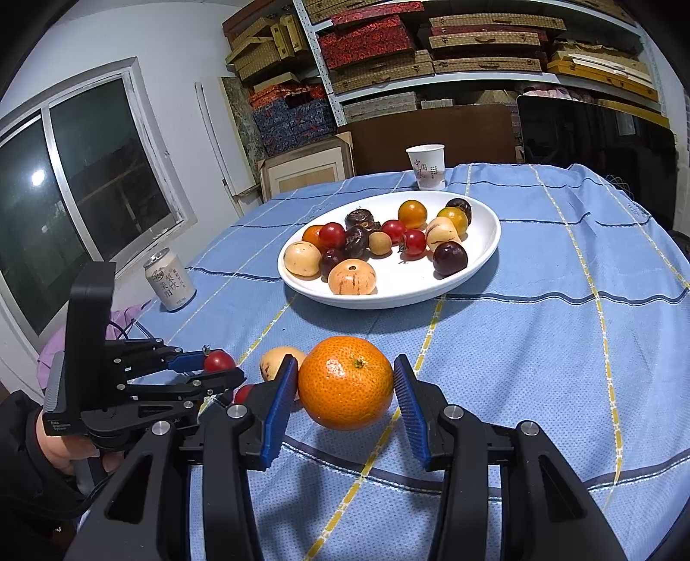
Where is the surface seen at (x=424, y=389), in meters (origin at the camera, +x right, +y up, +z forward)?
(0.028, -0.033, 0.087)

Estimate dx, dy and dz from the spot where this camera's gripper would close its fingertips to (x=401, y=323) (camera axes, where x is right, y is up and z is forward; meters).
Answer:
(0.046, 0.012, 0.093)

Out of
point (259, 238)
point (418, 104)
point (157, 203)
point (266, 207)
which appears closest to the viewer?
point (259, 238)

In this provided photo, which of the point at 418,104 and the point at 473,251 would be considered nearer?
the point at 473,251

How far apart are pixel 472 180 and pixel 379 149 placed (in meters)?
0.92

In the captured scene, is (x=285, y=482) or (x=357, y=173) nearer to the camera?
(x=285, y=482)

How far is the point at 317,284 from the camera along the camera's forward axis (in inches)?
11.29

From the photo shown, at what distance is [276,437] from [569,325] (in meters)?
0.22

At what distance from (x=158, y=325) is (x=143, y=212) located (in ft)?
3.88

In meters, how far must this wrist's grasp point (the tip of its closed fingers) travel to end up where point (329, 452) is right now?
0.07

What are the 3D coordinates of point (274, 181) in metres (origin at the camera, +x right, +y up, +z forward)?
(-0.450, 0.699, 1.507)

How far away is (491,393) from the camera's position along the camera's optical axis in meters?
0.15

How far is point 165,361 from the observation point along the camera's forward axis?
0.633 feet

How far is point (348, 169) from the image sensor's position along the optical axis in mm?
1286

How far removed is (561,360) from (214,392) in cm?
26.3

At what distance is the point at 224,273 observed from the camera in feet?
1.37

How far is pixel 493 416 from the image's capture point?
13.3cm

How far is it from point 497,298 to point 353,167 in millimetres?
1267

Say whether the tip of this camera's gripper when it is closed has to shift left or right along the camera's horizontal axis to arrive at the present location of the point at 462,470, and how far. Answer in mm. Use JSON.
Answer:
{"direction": "right", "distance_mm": 27}

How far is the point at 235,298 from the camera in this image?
1.106 ft

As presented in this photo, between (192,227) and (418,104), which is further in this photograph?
(192,227)

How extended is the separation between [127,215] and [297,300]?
1382 millimetres

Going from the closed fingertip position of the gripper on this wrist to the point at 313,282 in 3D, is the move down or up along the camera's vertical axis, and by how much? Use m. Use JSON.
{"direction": "up", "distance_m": 0.050}

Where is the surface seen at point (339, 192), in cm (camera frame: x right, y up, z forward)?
(-1.8, 24.3, 60.1)

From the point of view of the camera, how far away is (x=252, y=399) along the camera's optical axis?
0.08 m

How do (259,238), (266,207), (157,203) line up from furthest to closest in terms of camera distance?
(157,203)
(266,207)
(259,238)

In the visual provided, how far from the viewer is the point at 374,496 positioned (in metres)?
0.12
